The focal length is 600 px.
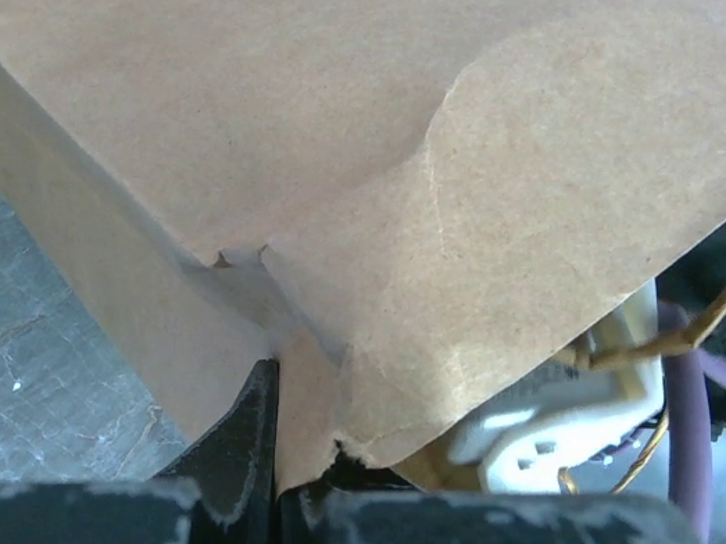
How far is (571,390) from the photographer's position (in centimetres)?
14.7

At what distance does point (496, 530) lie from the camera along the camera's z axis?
3.3 cm

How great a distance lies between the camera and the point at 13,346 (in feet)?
1.01

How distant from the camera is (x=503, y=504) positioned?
35mm

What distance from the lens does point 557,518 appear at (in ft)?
0.11

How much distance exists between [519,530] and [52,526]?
25 millimetres

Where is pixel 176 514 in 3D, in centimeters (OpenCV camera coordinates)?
(-1.0, 1.4, 3.2)

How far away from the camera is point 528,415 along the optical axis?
0.15 meters

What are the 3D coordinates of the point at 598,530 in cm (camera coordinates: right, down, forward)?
(1.3, 1.4, 3.3)

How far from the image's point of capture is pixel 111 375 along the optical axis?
1.122 ft

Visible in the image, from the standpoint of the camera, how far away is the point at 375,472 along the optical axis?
0.08m

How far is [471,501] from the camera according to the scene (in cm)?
3.5

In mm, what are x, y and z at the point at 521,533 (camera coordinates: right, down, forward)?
(8, 14, 33)
